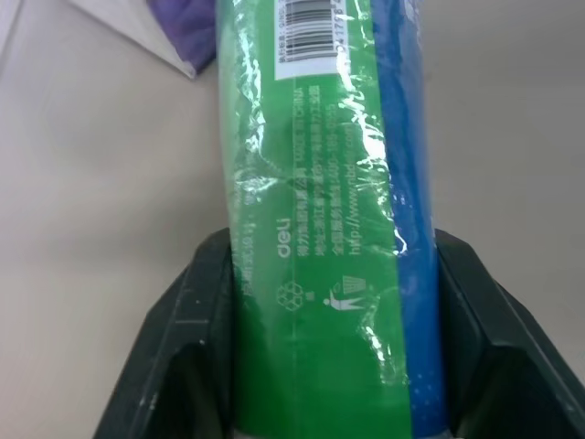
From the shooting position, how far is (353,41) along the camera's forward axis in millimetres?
66

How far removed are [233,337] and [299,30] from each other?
5.9 centimetres

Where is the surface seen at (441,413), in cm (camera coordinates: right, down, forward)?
(2.7, 3.4, 6.3)

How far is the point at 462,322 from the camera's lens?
0.06m

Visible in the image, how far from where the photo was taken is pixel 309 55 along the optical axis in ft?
0.22

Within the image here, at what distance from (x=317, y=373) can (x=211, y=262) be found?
0.03 meters

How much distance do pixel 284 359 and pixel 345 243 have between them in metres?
0.02

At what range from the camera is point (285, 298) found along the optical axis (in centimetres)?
6.3

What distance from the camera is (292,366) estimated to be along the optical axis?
6.1 centimetres

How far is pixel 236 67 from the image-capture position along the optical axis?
0.241 feet

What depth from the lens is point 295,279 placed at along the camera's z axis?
6.3 centimetres

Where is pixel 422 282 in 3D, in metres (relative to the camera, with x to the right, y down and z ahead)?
(0.023, 0.011, 0.064)

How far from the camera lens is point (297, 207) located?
0.06 meters

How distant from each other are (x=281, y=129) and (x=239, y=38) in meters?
0.02

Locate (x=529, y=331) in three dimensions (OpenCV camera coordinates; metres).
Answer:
(0.039, 0.018, 0.058)

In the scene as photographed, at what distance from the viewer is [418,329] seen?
0.06m

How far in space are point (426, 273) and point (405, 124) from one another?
1.10 inches
